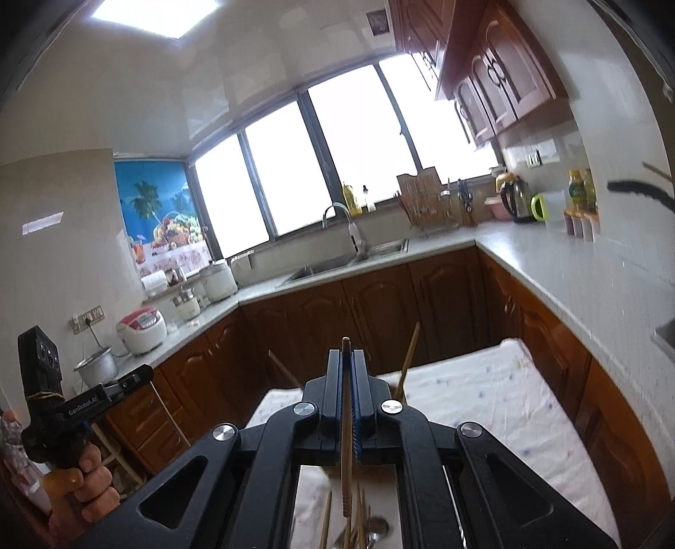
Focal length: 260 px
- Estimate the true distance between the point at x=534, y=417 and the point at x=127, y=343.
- Estimated: 1.63m.
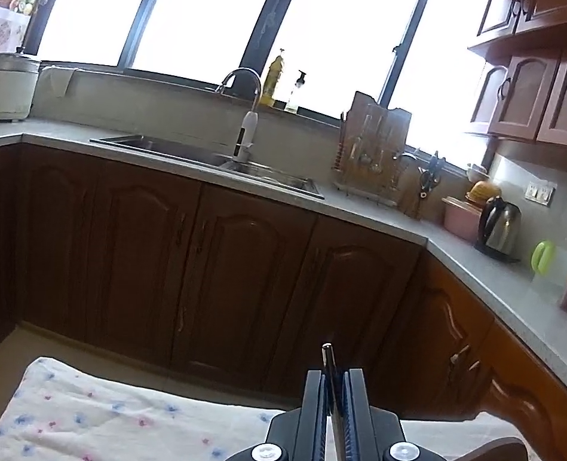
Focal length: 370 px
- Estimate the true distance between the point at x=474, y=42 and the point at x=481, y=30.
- Estimated: 0.07m.
